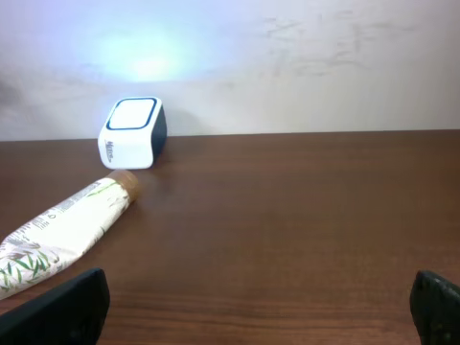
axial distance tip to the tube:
19.2cm
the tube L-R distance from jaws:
21.7cm to the left
